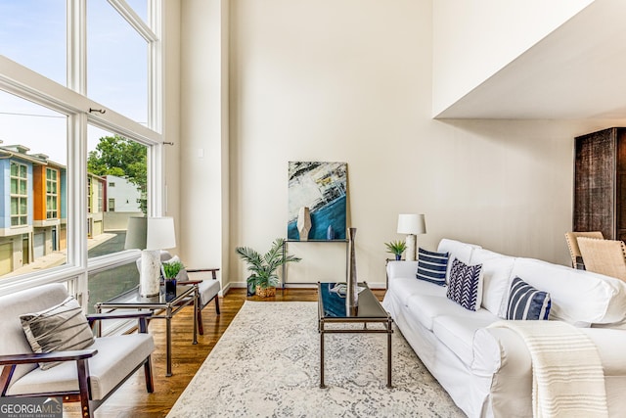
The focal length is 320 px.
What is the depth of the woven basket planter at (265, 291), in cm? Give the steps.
Endpoints: (255, 291), (275, 292)
True size ≈ 29.1 cm
Apparent size = sqrt((275 - 255)^2 + (292 - 291)^2) = 20 px
Depth = focal length * true size / apparent size = 320 * 29.1 / 20 = 465.6 cm
